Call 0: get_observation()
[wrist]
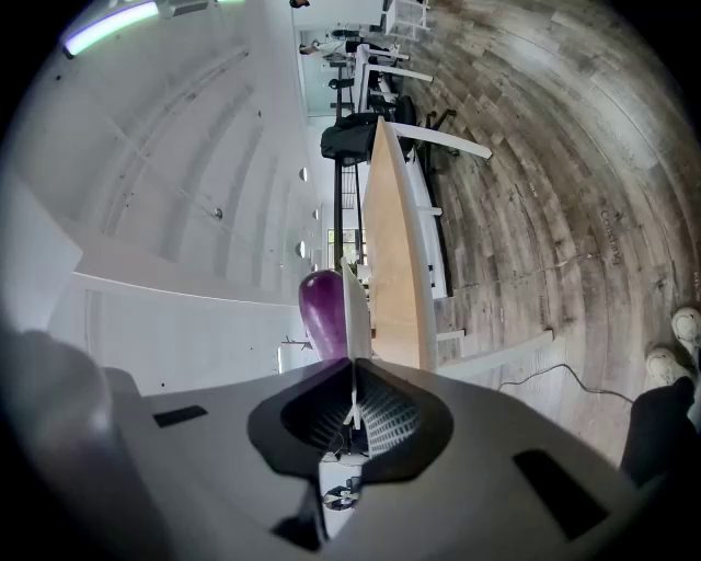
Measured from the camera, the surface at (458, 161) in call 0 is three feet away.
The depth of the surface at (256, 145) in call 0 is thirteen feet.
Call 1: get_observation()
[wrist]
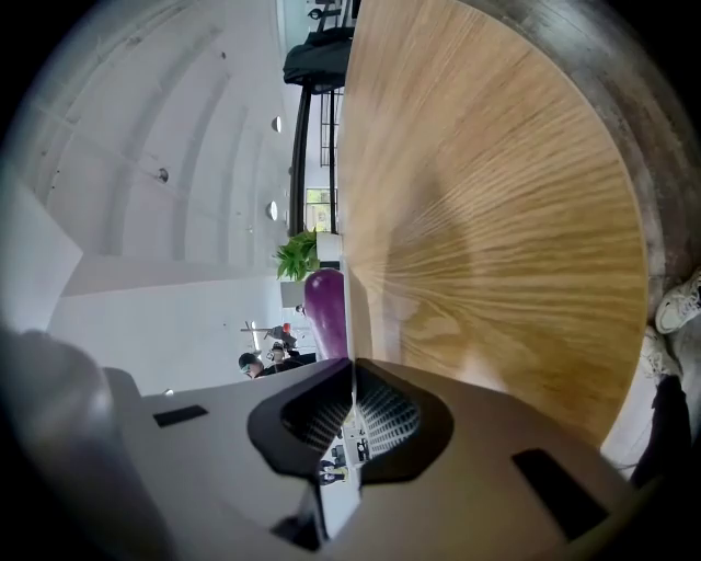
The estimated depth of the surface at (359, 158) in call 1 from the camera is one foot.
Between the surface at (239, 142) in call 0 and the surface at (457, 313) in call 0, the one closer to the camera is the surface at (457, 313) in call 0.
